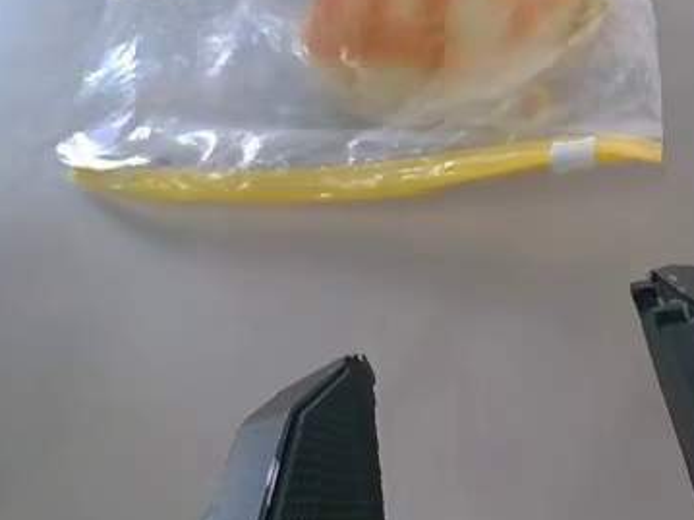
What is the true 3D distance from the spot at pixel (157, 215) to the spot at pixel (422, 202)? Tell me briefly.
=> Around 9.1 centimetres, point to point.
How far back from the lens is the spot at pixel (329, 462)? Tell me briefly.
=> The camera is 8.1 centimetres from the spot at pixel (329, 462).
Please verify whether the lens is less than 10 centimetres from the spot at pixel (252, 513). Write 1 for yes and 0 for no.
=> 1
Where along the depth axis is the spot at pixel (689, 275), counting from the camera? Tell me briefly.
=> 8.0 centimetres from the camera.
